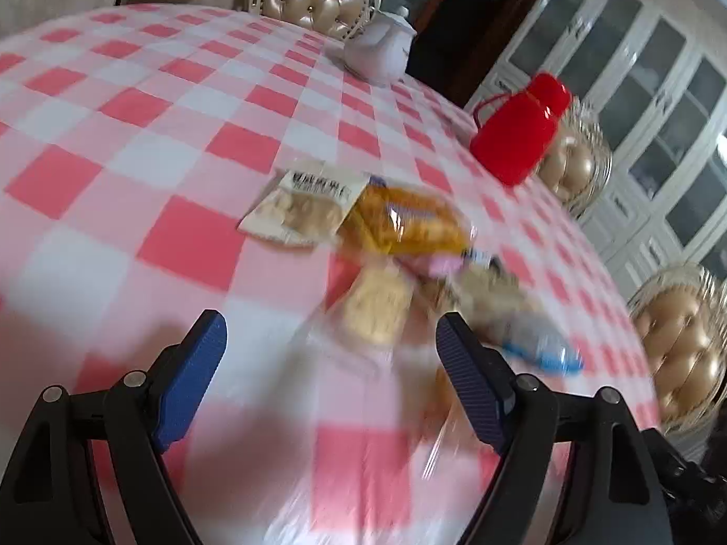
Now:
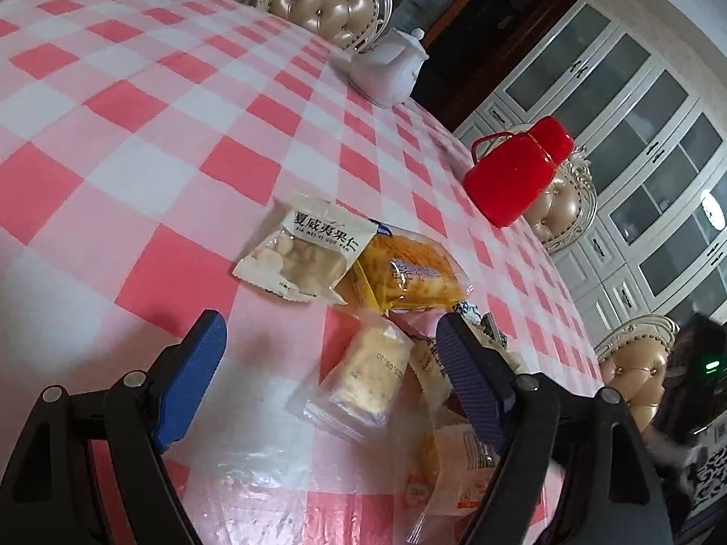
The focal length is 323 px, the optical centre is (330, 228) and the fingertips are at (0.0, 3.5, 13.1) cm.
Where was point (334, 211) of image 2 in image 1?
[330, 170]
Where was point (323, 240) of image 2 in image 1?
[318, 192]
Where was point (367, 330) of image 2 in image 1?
[368, 269]
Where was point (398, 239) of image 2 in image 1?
[394, 190]
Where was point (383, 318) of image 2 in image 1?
[382, 257]
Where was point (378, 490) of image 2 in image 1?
[390, 427]
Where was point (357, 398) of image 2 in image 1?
[361, 329]
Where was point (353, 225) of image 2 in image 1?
[347, 177]
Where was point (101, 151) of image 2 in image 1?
[116, 144]
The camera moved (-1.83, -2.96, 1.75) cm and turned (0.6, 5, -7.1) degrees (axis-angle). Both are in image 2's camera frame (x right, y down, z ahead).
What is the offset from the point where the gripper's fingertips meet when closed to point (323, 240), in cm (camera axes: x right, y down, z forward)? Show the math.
Same point in image 1: (318, 192)
Lens distortion: small
Corrected for the turn = (318, 192) rotated by (-0.6, -5, 7.1) degrees = (294, 192)
Shift in y = 192 - 240 = -48 px
Pixels from centre = 192 - 228 = -36 px
Depth = (focal length · move down - pixels from centre · move ahead) / shift = (323 · (-2.96) - (-36) · 1.75) / (-48) = (-956.08 - (-63)) / (-48) = -893.08 / (-48) = 18.6 cm
Right of the camera = (x - centre x) · depth / focal length = (323 - 330) · 18.6 / 323 = -0.4 cm
Down from the camera = (y - centre y) · depth / focal length = (240 - 228) · 18.6 / 323 = 0.7 cm
From the fingertips = (right, down, depth) - fingertips = (-0.4, 0.7, 18.6) - (0.0, 3.5, 13.1) = (-0.4, -2.8, 5.5) cm
Between the fingers? no
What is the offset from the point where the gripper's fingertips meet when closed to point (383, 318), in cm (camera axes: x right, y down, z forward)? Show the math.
Same point in image 1: (382, 257)
Lens distortion: small
Corrected for the turn = (382, 257) rotated by (-0.6, -5, 7.1) degrees = (349, 265)
Shift in y = 265 - 318 = -53 px
Pixels from centre = 265 - 228 = 37 px
Depth = (focal length · move down - pixels from centre · move ahead) / shift = (323 · (-2.96) - 37 · 1.75) / (-53) = (-956.08 - 64.75) / (-53) = -1020.83 / (-53) = 19.3 cm
Right of the camera ≈ 3.3 cm
Down from the camera ≈ 5.6 cm
From the fingertips = (right, down, depth) - fingertips = (3.3, 5.6, 19.3) - (0.0, 3.5, 13.1) = (3.3, 2.1, 6.2) cm
Between the fingers? no
